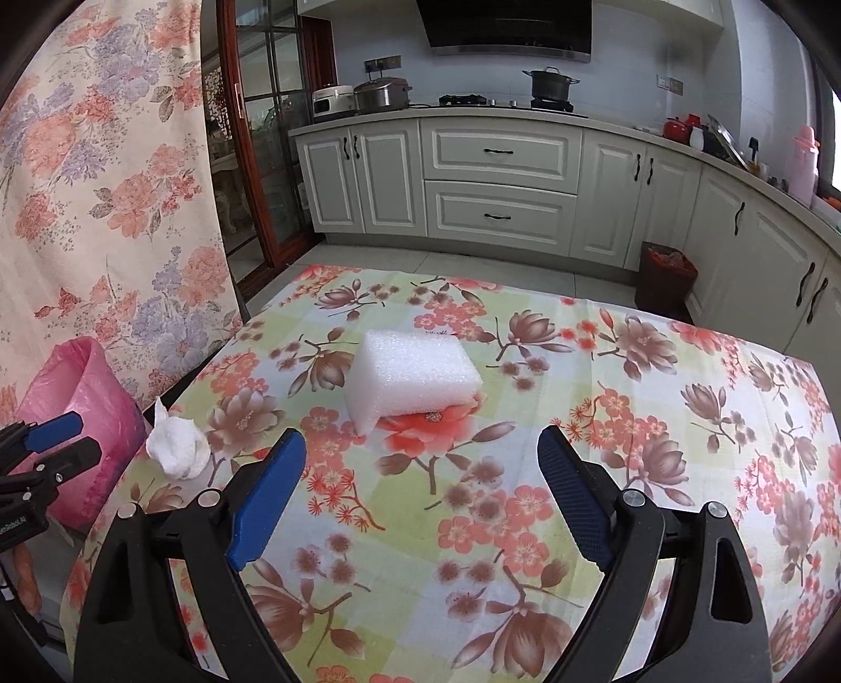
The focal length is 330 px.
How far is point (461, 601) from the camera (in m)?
0.14
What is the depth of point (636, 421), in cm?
21.5
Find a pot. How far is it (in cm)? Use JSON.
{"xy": [381, 93], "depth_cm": 128.6}
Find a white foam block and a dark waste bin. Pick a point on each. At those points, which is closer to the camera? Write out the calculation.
White foam block: pixel (401, 373), depth ≈ 20.7 cm
Dark waste bin: pixel (664, 283), depth ≈ 106.6 cm
Comparison: 20.7 < 106.6
Answer: white foam block
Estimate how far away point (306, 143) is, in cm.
147.1
